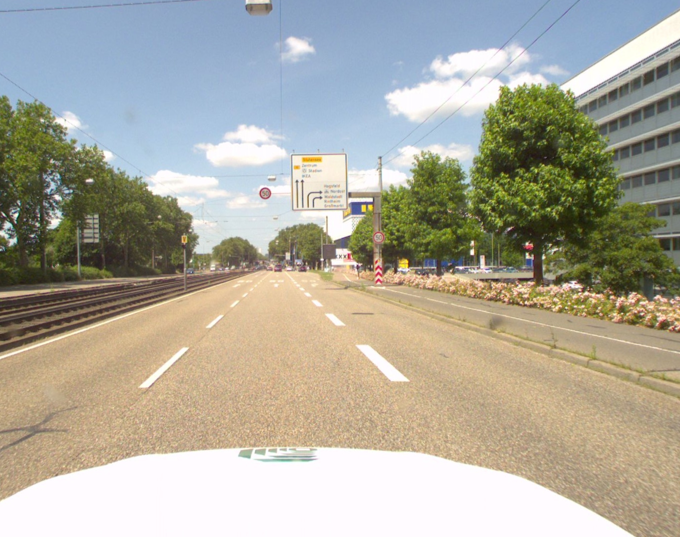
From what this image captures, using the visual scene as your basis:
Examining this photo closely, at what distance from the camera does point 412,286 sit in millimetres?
30337

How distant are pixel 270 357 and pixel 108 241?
234ft

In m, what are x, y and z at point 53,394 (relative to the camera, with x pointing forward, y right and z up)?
(5.64, -3.60, -1.56)

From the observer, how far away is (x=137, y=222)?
219ft

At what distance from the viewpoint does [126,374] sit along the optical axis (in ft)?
22.1

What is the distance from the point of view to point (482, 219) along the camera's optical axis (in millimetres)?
19039

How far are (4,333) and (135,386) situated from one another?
8063 millimetres

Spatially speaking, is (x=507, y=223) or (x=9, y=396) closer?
(x=9, y=396)

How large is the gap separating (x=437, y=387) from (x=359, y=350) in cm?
266

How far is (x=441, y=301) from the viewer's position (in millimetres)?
19144

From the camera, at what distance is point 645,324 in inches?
455

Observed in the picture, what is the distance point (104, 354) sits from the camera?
8200mm

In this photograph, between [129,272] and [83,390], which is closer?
[83,390]

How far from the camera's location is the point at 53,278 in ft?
149

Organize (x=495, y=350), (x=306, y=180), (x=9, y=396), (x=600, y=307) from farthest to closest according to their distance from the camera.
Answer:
(x=306, y=180) > (x=600, y=307) > (x=495, y=350) > (x=9, y=396)

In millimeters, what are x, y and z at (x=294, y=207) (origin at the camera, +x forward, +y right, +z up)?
(29661, -2960, 3703)

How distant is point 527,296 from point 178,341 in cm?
1123

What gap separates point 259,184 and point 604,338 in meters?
23.1

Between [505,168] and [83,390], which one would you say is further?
[505,168]

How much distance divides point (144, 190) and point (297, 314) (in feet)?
223

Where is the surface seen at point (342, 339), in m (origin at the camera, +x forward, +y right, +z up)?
(10.16, -0.03, -1.45)

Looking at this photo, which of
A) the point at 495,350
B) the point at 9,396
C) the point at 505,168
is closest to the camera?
the point at 9,396

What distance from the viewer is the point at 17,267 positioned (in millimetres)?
40695
